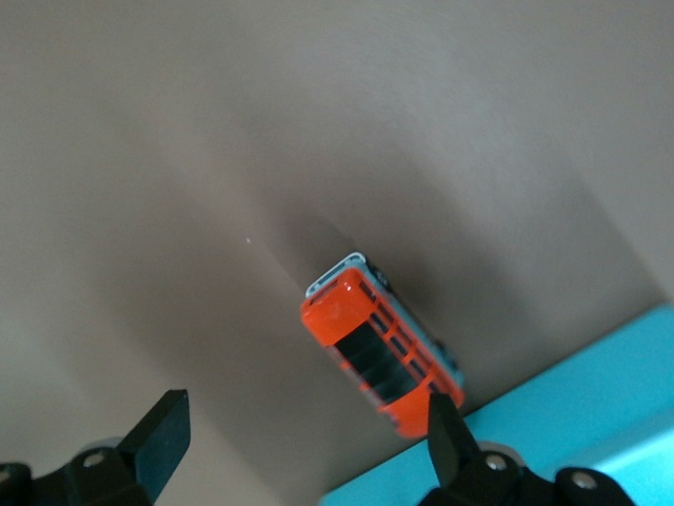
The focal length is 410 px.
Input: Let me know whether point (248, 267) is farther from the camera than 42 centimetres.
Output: no
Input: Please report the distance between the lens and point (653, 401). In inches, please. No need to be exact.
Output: 8 inches
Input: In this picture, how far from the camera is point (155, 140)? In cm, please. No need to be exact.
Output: 29 centimetres
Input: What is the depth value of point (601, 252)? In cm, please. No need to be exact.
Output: 25 centimetres
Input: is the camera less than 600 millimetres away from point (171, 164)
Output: yes
